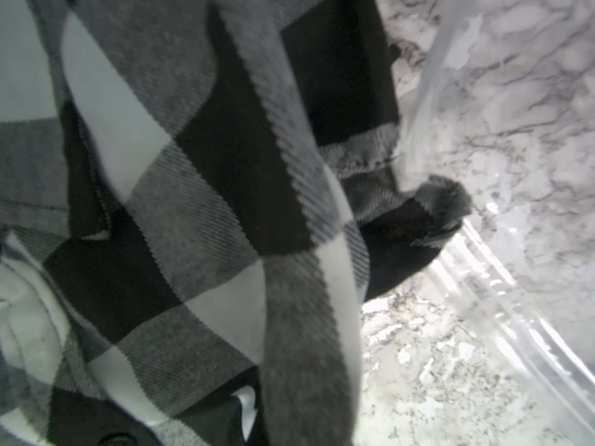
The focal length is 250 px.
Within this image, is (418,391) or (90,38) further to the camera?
(418,391)

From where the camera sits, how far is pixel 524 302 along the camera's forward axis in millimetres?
128

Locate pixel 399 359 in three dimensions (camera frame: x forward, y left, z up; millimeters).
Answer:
(128, -53, -66)

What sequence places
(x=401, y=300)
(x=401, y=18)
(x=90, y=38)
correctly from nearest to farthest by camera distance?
1. (x=90, y=38)
2. (x=401, y=18)
3. (x=401, y=300)

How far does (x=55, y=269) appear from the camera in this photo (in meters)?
0.088

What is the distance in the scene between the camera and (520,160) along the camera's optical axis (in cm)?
11.5

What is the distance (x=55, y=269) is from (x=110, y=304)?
0.025m

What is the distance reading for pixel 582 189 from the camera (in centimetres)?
12.0

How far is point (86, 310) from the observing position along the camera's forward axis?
8.7cm

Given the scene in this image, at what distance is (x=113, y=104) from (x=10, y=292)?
0.076 meters

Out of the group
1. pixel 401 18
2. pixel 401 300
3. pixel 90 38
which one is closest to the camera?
pixel 90 38

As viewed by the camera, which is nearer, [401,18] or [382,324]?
[401,18]

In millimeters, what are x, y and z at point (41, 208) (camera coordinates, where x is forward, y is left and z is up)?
(82, 86, 5)

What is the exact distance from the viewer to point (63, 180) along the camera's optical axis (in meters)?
0.080

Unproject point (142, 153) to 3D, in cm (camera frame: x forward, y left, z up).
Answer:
(7.4, 4.6, 1.9)

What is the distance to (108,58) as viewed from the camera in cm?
6.9

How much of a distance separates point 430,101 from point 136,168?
0.116m

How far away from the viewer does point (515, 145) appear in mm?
114

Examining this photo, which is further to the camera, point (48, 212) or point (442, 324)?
point (442, 324)

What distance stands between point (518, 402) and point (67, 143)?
0.237 metres

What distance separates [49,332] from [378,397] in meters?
0.147

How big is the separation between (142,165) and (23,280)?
0.064 m

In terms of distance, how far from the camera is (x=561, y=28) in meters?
0.107
